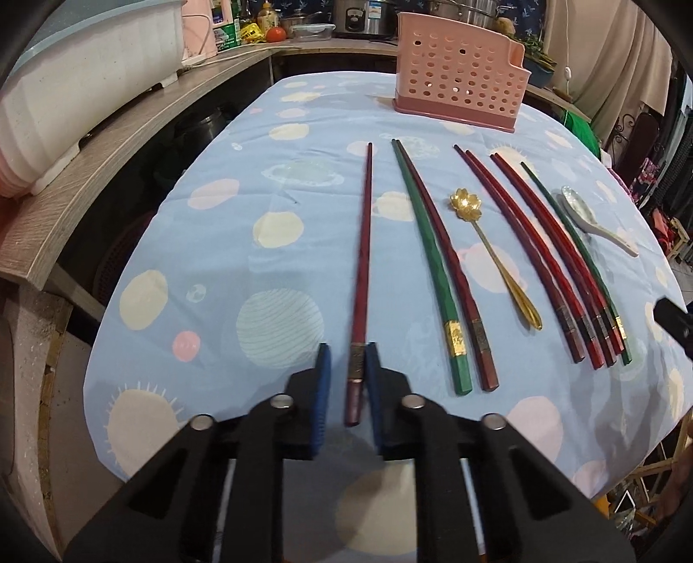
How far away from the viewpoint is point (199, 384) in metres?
0.12

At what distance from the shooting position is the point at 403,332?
0.449 ft

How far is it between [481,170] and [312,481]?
0.916 ft

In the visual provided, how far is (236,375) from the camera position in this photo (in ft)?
0.40

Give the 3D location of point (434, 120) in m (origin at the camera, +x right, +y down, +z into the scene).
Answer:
(0.113, -0.208, 0.286)

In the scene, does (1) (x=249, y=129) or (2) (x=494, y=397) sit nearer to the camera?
(2) (x=494, y=397)

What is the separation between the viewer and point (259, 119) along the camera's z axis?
0.29 m

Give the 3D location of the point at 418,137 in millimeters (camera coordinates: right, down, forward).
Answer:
(78, -156, 254)

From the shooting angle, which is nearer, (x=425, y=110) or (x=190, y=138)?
(x=425, y=110)

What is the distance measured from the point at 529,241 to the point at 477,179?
0.269ft

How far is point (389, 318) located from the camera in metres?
0.14

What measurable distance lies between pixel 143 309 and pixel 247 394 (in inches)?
3.86

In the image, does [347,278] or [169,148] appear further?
[169,148]

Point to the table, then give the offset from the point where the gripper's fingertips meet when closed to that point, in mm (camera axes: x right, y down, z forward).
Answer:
(216, 242), offset (-92, -62, 40)

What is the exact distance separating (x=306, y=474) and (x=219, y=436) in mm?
57

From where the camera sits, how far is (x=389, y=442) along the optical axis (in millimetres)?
65

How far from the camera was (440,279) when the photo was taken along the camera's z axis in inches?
5.93

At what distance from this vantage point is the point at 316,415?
7.6 cm
